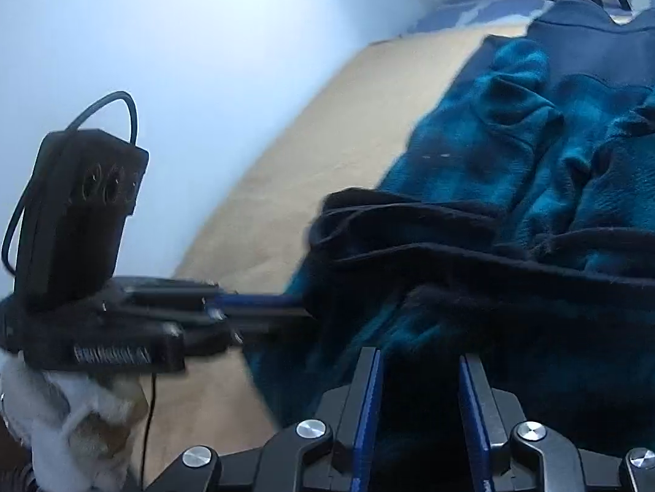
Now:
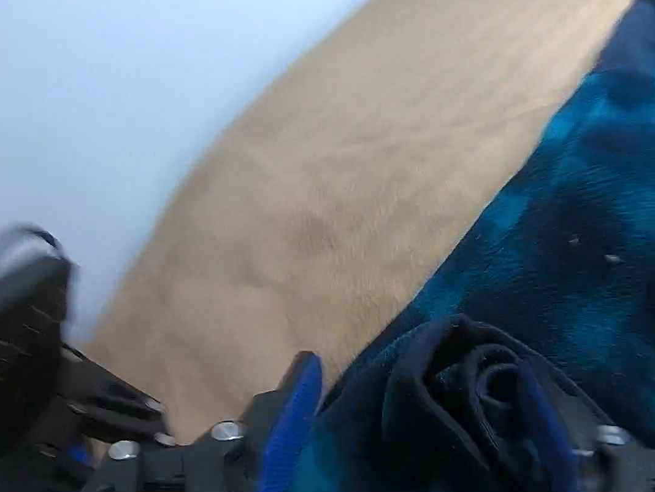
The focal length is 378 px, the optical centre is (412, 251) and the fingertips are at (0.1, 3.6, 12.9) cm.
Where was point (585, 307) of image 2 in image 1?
[437, 181]
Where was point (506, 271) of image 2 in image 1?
[400, 183]
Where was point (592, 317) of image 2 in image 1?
[442, 184]
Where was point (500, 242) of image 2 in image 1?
[396, 174]
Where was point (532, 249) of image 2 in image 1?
[409, 170]
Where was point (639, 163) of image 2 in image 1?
[456, 114]
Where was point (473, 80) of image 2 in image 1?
[386, 119]
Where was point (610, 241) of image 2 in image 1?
[443, 149]
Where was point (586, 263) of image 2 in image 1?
[435, 164]
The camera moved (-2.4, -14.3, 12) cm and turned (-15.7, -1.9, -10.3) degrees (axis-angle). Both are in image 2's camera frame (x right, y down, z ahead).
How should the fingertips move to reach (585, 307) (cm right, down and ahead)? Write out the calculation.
Match in image 1: (437, 181)
Lens distortion: large, but it mostly cancels out here
With the camera's turn undone = (437, 181) rotated by (15.7, 1.9, 10.3) degrees = (476, 73)
Shift in y = 73 − 307 = -234 px
Pixels from centre = 73 − 251 = -178 px
Depth = (focal length × move down − pixels from centre × move ahead) / shift = (378 × (-14.3) − (-178) × 12) / (-234) = (-5405.4 − (-2136)) / (-234) = -3269.4 / (-234) = 14.0 cm
Right of the camera ≈ 7.0 cm
Down from the camera ≈ 2.3 cm
From the fingertips = (right, down, depth) − fingertips = (7.0, 2.3, 14.0) − (0.1, 3.6, 12.9) = (6.9, -1.3, 1.1) cm
Between the fingers? no
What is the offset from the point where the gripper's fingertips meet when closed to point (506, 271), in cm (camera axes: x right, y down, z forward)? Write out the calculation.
Match in image 1: (400, 183)
Lens distortion: small
With the camera's turn undone = (400, 183) rotated by (15.7, 1.9, 10.3) degrees = (435, 68)
Shift in y = 68 − 271 = -203 px
Pixels from centre = 68 − 251 = -183 px
Depth = (focal length × move down − pixels from centre × move ahead) / shift = (378 × (-14.3) − (-183) × 12) / (-203) = (-5405.4 − (-2196)) / (-203) = -3209.4 / (-203) = 15.8 cm
Right of the camera = (x − centre x) × depth / focal length = (506 − 412) × 15.8 / 378 = 3.9 cm
Down from the camera = (y − centre y) × depth / focal length = (271 − 251) × 15.8 / 378 = 0.8 cm
From the fingertips = (right, down, depth) − fingertips = (3.9, 0.8, 15.8) − (0.1, 3.6, 12.9) = (3.8, -2.8, 2.9) cm
Between the fingers? no
